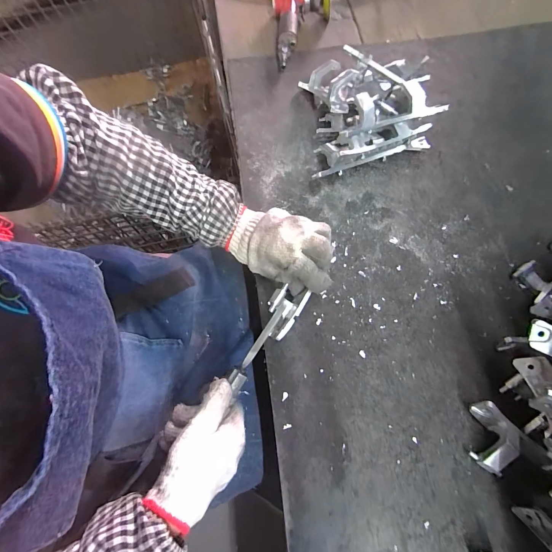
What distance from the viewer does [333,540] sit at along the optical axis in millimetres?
311

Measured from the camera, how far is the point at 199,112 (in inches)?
47.78

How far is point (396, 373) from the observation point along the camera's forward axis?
0.365m

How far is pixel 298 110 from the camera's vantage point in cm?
51.3

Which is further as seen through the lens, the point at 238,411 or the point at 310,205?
the point at 310,205

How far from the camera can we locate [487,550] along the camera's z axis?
29.6cm

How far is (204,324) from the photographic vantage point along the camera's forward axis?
46.4 cm

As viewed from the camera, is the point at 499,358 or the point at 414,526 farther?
the point at 499,358

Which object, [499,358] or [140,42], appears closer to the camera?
[499,358]

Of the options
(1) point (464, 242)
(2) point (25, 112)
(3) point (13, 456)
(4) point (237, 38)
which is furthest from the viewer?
(4) point (237, 38)

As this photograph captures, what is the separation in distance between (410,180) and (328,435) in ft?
1.275

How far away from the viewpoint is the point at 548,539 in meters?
0.292

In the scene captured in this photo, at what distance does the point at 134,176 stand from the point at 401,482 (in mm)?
452

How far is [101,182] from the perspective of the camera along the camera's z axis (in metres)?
0.311

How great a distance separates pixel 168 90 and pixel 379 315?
140.2 centimetres

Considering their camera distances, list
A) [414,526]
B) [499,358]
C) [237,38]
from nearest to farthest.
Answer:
1. [414,526]
2. [499,358]
3. [237,38]

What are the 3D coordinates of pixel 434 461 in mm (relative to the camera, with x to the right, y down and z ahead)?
(182, 212, 331)

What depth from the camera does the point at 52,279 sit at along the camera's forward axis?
0.209 m

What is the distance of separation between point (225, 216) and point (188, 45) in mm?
1392

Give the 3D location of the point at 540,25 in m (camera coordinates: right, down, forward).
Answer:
(0.505, -0.479, 0.554)

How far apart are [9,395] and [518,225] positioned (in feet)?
2.012

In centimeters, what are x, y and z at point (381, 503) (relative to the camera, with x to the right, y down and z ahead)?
(11.7, 25.2, 32.2)

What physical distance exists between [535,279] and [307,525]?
427 millimetres
